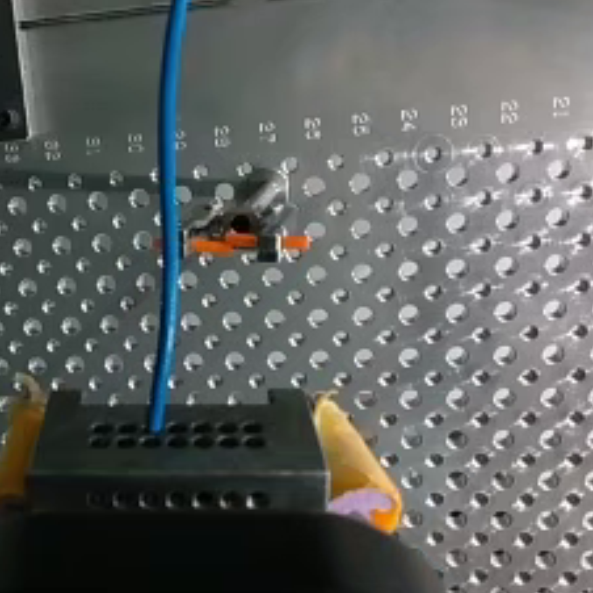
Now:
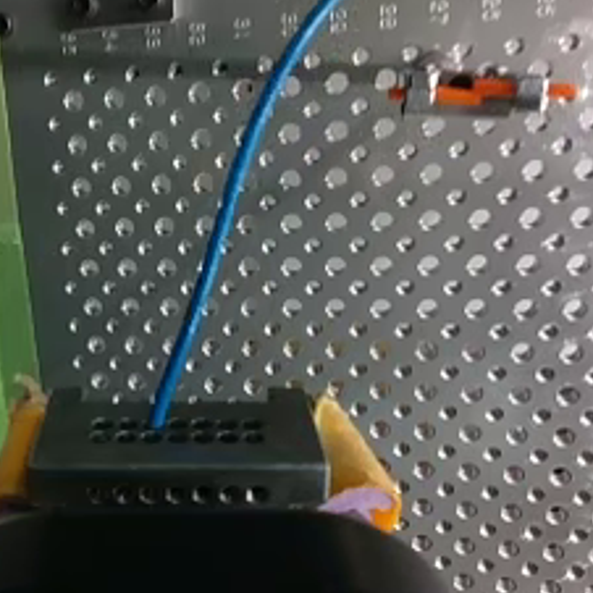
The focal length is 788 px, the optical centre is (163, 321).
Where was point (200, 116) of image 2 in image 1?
[60, 224]
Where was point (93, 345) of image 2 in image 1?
out of view
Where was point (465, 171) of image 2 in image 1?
[302, 274]
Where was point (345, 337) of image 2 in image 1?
hidden
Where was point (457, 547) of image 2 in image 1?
out of view
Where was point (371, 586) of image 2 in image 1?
on the gripper
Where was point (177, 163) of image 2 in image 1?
[41, 268]
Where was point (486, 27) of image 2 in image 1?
[310, 145]
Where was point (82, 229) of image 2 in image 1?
out of view
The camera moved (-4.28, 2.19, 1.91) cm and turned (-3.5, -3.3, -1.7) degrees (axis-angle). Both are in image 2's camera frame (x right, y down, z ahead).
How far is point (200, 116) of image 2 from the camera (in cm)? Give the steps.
In image 1: (60, 224)
Lens distortion: small
Corrected for the turn = (60, 224) rotated by (3.5, 3.3, 1.7) degrees = (109, 173)
Shift in x = 109 - 200 = -91 px
Pixels from centre = 109 - 163 = -54 px
Depth = (focal length * move right - pixels from centre * move ahead) / shift = (788 * (-4.28) - (-54) * 1.91) / (-91) = (-3372.64 - (-103.14)) / (-91) = -3269.5 / (-91) = 35.9 cm
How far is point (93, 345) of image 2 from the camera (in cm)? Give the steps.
In image 1: out of view, so can't triangulate
Depth: about 40.4 cm
